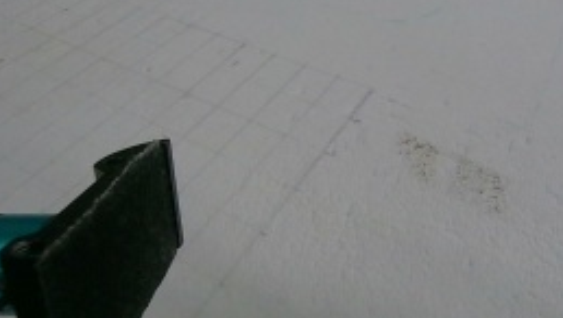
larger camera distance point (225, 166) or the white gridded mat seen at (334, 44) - The white gridded mat seen at (334, 44)
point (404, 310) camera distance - 15.5cm
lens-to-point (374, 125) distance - 21.4cm
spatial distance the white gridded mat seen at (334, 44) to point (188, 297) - 15.5cm
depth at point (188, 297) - 16.6cm
